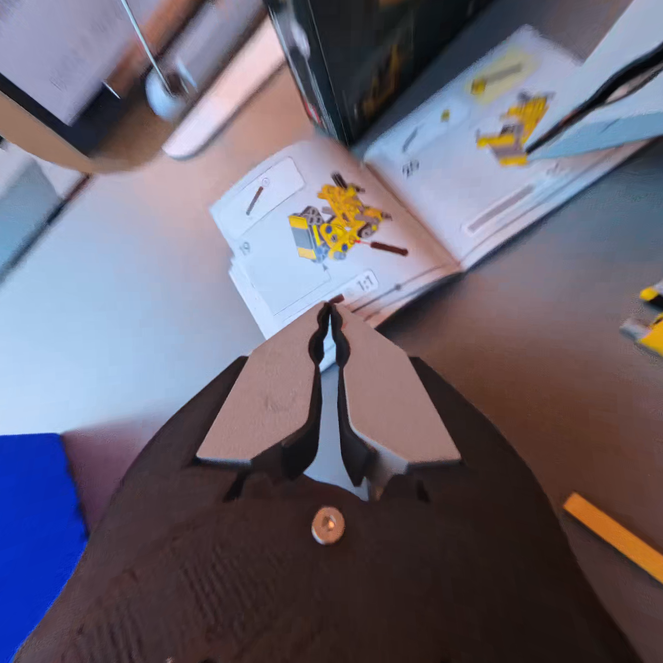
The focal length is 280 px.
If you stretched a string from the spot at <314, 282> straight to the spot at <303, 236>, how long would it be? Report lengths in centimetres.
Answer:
~3 centimetres
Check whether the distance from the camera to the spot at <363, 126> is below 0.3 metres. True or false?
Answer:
True.
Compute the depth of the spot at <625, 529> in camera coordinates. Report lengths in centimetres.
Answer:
Around 12 centimetres.
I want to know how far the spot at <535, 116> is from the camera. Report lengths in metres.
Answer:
0.16 metres, roughly.
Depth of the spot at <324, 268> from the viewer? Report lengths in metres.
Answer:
The camera is 0.15 metres from the spot at <324, 268>.
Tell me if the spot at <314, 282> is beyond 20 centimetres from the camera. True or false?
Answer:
False.
